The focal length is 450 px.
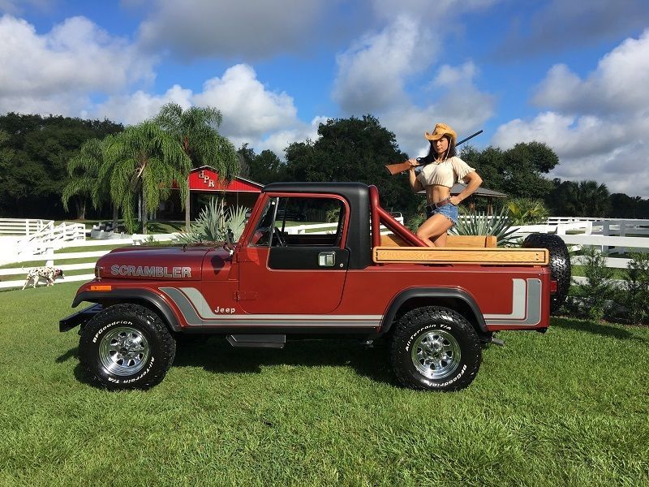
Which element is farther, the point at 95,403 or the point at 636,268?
the point at 636,268

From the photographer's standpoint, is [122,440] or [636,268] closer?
[122,440]

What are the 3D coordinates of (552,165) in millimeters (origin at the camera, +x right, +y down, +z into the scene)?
(26020, -8827, 51281)

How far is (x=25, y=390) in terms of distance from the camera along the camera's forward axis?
13.2 ft

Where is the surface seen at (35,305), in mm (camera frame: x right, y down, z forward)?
(-5226, 1121, 8133)

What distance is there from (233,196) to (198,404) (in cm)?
3515

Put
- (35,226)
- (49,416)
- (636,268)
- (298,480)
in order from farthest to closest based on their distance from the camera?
(35,226)
(636,268)
(49,416)
(298,480)

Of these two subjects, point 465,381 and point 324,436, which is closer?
point 324,436

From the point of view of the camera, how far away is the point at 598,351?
496 centimetres

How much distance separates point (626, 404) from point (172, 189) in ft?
86.7

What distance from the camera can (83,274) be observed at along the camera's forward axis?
40.8 feet

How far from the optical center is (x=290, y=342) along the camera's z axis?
5.41 m

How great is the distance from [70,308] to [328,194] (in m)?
5.97

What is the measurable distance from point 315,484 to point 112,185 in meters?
23.4

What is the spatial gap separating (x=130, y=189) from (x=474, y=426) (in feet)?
77.7

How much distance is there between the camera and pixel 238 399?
3.78 metres

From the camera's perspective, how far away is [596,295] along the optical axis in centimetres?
639

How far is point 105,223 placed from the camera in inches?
1346

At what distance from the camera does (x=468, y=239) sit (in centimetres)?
491

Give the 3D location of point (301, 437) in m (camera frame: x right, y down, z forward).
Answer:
(-0.16, 1.35, 3.13)

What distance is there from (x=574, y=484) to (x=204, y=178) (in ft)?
103

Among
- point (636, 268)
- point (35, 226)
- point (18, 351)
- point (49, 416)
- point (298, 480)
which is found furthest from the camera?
point (35, 226)

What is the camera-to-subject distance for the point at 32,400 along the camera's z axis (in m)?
3.79
